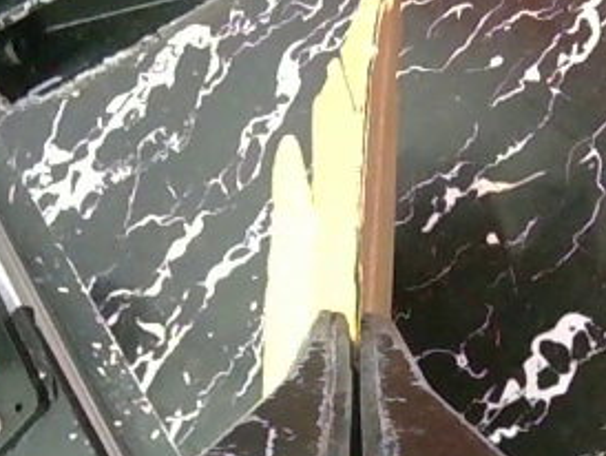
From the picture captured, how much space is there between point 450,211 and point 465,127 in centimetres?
4.3

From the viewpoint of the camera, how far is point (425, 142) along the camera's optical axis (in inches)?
16.97

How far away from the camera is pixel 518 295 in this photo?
1.265 ft

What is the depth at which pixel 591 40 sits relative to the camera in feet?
1.31

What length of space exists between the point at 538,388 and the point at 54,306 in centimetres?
30.5

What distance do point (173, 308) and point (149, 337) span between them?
0.072ft

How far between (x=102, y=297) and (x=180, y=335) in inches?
2.59

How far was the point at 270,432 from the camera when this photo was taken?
0.306 ft

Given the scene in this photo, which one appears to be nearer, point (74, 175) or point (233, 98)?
point (233, 98)

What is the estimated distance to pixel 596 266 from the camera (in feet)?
1.22

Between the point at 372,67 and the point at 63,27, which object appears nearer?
the point at 372,67

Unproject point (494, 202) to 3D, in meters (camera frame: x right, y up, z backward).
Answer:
(0.091, 0.012, -0.404)

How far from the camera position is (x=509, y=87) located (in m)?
0.41

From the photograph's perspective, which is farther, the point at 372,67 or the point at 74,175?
the point at 74,175

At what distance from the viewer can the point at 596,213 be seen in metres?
0.38

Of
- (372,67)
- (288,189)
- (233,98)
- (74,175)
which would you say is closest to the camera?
(372,67)

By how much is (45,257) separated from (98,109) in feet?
0.33

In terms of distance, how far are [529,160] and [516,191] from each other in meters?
0.02

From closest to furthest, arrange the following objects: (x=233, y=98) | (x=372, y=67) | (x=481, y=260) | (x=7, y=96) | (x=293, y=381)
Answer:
1. (x=293, y=381)
2. (x=372, y=67)
3. (x=7, y=96)
4. (x=481, y=260)
5. (x=233, y=98)

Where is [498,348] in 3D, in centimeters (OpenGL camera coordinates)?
(8.8, -5.4, -38.4)

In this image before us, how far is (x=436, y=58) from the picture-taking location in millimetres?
441

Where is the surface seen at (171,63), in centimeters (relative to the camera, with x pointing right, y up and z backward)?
(-8.0, 10.1, -54.0)

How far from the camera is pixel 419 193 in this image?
0.42 m
